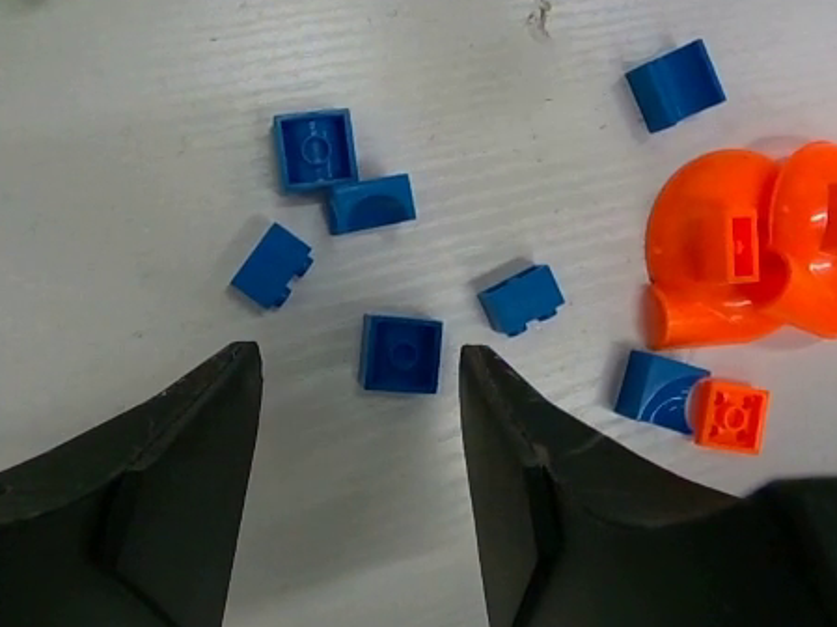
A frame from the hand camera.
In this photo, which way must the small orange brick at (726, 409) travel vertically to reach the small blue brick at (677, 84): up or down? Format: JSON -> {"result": "up"}
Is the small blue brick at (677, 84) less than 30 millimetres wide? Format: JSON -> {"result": true}
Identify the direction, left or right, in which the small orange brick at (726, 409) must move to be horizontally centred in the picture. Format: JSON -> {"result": "left"}
